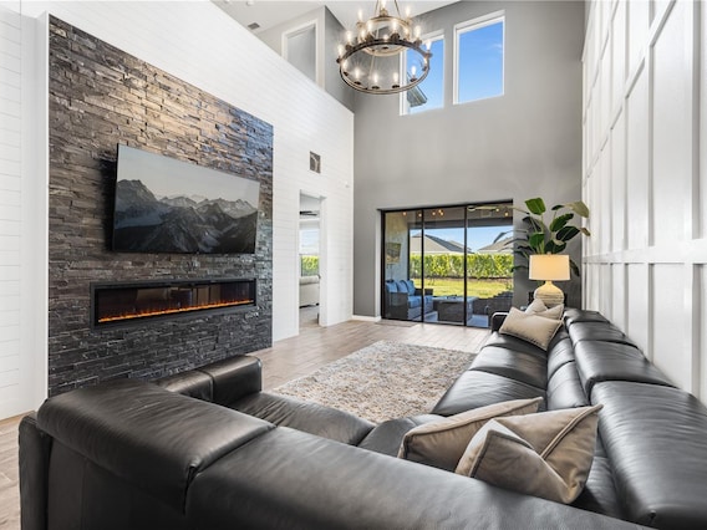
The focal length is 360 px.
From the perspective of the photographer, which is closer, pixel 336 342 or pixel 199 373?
pixel 199 373

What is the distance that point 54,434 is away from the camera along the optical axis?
120cm

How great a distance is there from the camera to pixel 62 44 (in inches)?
118

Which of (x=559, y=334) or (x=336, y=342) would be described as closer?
(x=559, y=334)

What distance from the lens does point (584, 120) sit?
16.6 feet

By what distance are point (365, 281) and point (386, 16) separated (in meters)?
4.85

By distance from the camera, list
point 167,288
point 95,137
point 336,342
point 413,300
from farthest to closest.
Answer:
point 413,300, point 336,342, point 167,288, point 95,137

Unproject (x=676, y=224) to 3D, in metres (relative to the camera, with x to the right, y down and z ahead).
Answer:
(1.44, -0.18, 1.53)

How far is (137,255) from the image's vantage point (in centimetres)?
357

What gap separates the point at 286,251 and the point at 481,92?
4498 millimetres

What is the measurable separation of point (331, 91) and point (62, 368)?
19.7ft

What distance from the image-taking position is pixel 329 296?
22.0 feet

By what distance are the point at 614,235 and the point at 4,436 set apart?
15.7ft

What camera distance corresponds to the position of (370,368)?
3.90 meters

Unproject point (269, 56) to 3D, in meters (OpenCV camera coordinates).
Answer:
(-1.22, -3.05, 5.27)

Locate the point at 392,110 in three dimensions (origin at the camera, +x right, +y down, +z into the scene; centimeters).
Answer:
(79, -305, 700)

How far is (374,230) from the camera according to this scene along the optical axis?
725 centimetres

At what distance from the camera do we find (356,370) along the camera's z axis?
152 inches

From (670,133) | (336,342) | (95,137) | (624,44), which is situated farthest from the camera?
(336,342)

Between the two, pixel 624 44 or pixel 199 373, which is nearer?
pixel 199 373

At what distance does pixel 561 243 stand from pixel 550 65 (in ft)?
9.44

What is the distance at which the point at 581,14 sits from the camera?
539 centimetres

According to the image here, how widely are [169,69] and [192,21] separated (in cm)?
71
